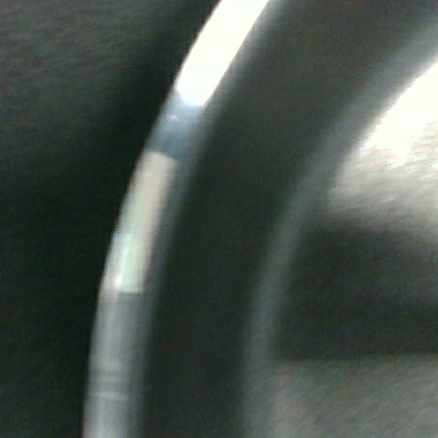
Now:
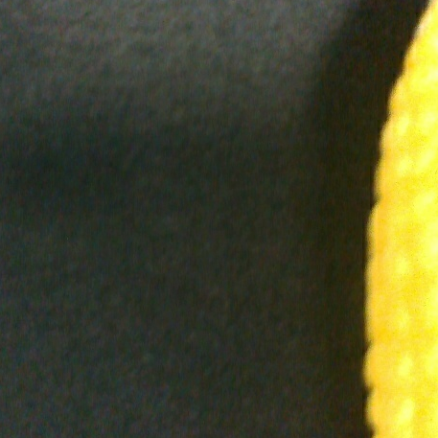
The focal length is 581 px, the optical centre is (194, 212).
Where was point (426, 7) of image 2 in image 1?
out of view
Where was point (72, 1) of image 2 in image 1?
out of view
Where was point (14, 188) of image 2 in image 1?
out of view
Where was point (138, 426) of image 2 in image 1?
out of view
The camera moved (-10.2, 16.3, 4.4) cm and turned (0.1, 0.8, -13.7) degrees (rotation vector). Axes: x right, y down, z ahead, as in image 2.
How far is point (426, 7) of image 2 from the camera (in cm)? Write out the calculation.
In image 1: out of view, so can't triangulate
Depth by eye: about 7.9 cm
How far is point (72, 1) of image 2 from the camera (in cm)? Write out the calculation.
In image 1: out of view, so can't triangulate
Depth by eye: about 7.9 cm
